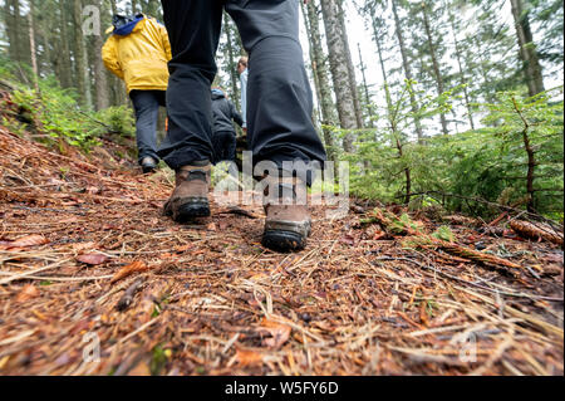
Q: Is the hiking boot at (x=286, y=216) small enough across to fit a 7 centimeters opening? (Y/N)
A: N.
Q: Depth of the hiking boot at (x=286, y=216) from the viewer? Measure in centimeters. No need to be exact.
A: The camera is 61 centimeters from the hiking boot at (x=286, y=216).
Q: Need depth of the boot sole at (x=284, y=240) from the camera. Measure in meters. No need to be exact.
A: Approximately 0.59 meters.
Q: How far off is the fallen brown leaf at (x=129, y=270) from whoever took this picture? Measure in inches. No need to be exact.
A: Around 19 inches.
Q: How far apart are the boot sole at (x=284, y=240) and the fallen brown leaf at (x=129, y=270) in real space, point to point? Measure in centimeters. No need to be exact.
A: roughly 27 centimeters
